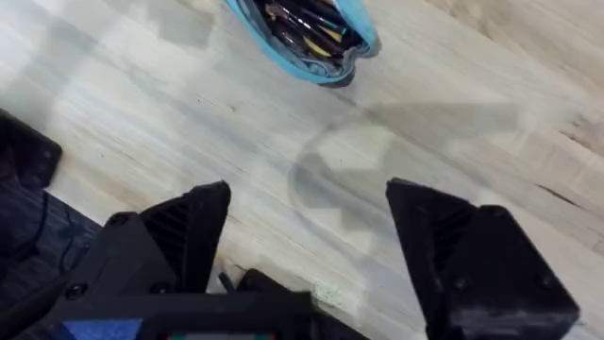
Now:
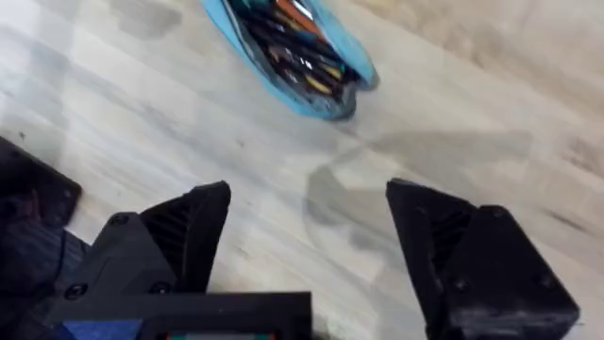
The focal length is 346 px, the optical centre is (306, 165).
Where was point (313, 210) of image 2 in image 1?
[306, 178]
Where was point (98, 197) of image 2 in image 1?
[80, 158]
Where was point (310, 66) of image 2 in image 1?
[308, 27]
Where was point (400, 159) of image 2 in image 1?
[397, 128]
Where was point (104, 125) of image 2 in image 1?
[85, 82]
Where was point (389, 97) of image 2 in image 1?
[389, 64]
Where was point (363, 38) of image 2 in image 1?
out of view
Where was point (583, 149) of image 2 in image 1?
[582, 125]
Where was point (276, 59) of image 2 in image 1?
[273, 19]
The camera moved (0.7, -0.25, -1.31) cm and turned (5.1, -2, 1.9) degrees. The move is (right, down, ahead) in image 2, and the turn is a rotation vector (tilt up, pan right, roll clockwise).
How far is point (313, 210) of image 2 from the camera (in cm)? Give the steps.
In image 1: (306, 178)
Lens distortion: small
Corrected for the turn = (306, 178) rotated by (-5.1, 2, -1.9) degrees = (319, 209)
Shift in x = 319 - 313 = 6 px, too small to triangulate
Depth by eye: about 43.6 cm
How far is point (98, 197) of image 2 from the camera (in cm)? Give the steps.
In image 1: (80, 158)
Lens distortion: small
Corrected for the turn = (80, 158) rotated by (-5.1, 2, -1.9) degrees = (97, 196)
Shift in x = 97 - 98 = -1 px, too small to triangulate
Depth by eye: about 48.7 cm
